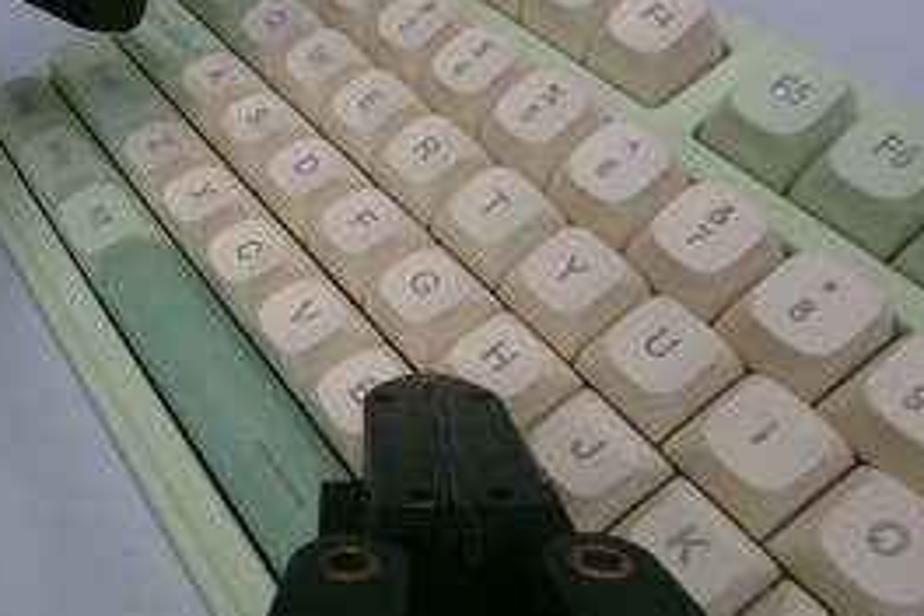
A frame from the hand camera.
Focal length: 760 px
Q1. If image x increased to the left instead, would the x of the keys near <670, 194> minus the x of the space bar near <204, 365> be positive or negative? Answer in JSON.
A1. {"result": "negative"}

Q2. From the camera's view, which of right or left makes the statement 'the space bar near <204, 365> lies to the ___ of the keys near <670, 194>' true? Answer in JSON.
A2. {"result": "left"}

